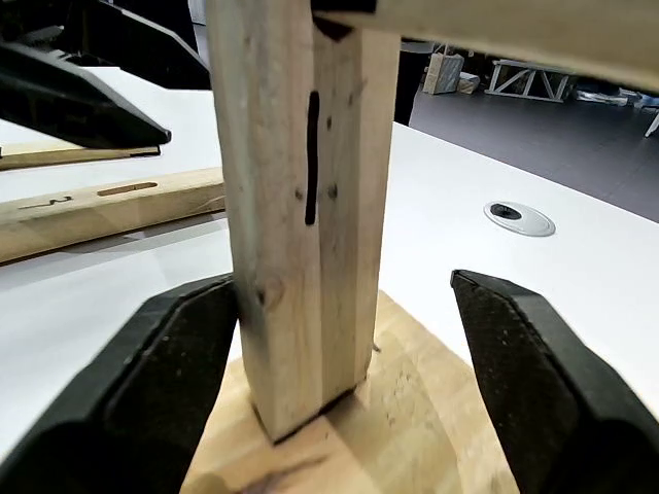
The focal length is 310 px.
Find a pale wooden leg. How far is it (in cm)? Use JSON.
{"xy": [305, 98], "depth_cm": 6.3}
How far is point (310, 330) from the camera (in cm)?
8.7
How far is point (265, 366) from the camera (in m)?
0.087
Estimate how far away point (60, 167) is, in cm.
27.4
